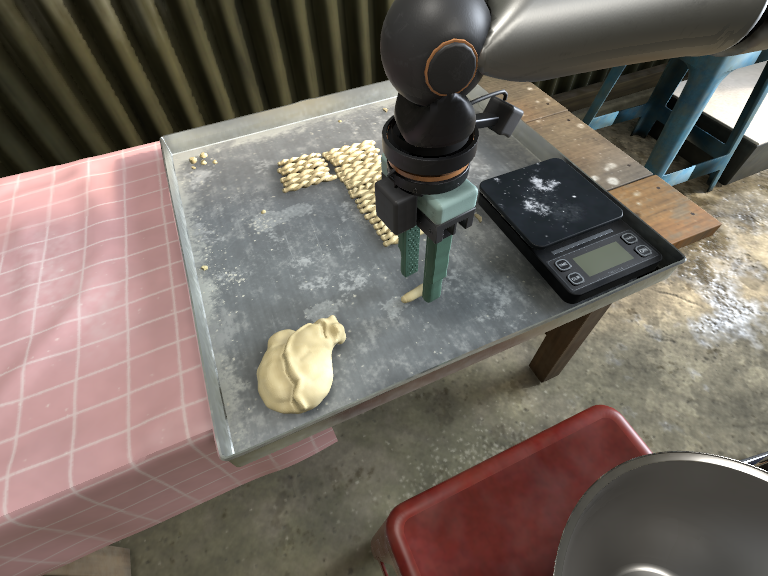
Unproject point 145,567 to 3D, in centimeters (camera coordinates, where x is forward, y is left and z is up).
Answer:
(73.7, 43.5, -50.9)

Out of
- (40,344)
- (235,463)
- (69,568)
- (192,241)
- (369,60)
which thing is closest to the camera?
(235,463)

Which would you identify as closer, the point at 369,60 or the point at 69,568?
the point at 69,568

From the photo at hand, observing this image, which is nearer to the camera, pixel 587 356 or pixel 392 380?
pixel 392 380

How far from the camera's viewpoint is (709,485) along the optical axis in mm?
347

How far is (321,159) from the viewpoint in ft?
1.966

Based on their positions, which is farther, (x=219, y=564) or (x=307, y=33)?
(x=307, y=33)

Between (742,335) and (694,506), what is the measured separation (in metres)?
0.860

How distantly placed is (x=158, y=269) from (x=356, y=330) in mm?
261

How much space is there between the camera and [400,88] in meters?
0.245

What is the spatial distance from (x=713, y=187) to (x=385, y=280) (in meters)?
1.362

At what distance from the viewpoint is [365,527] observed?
2.511 feet

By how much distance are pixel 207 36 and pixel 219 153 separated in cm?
45.2

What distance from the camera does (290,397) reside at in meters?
0.366

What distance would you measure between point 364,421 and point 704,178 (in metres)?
1.354

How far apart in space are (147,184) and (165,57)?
1.516 feet

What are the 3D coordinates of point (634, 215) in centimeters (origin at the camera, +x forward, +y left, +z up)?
(47.7, -29.5, 8.5)

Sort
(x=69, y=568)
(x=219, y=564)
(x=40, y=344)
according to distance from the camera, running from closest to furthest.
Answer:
1. (x=40, y=344)
2. (x=69, y=568)
3. (x=219, y=564)

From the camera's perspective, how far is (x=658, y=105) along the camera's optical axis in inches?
53.91

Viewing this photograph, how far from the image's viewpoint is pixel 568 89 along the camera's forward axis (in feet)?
4.663

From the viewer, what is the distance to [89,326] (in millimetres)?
445

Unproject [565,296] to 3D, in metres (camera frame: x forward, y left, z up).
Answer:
(0.434, -0.195, -0.009)

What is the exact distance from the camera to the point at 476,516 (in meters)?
0.416
